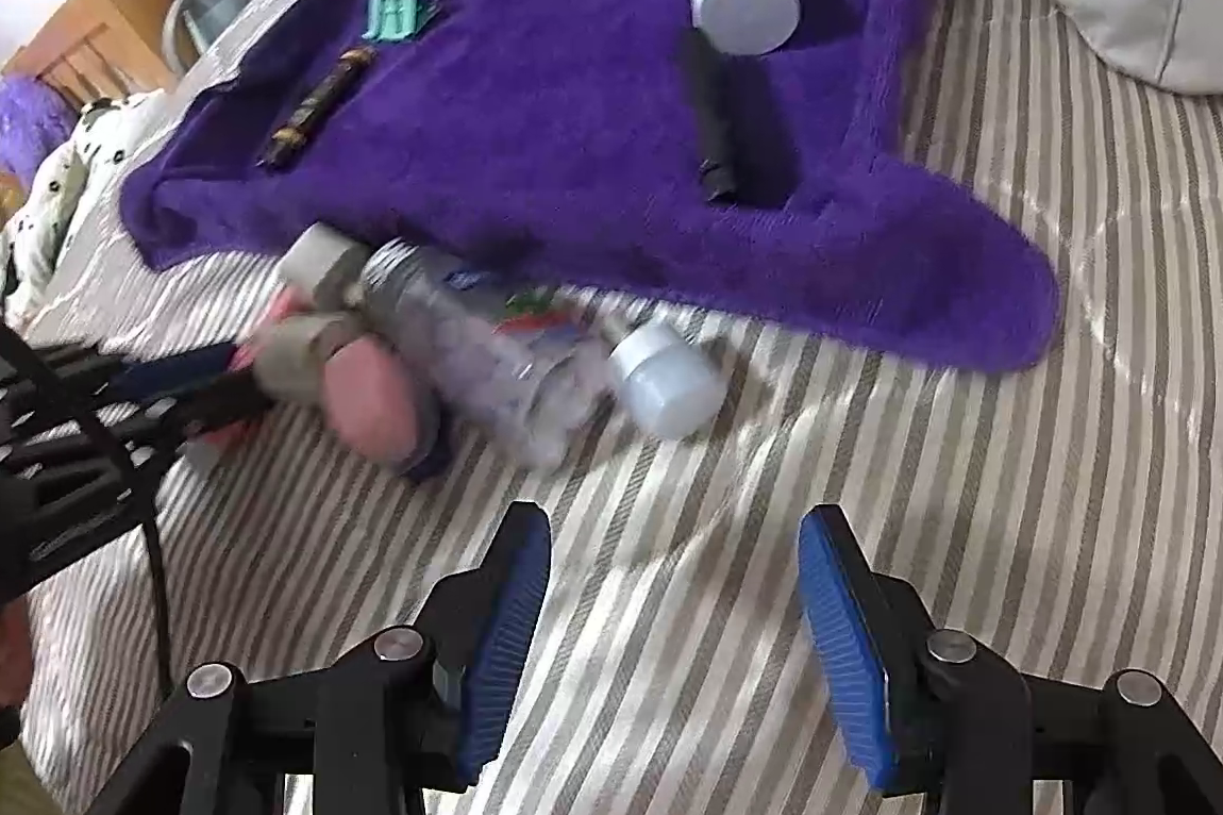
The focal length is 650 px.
Based on this photo, what's the distance between the purple towel at (x=529, y=139) and the white cap at (x=670, y=389)? A rough figure will do. Tell me briefly.
=> Roughly 13 cm in a straight line.
I'd like to know the width of the white cap at (x=670, y=389). A rough figure will do. Tell me briefly.
=> 3 cm or so.
How far is the purple towel at (x=529, y=139) from where the picture was taken? A rough figure will do. Tell me briefly.
=> Roughly 23 cm.
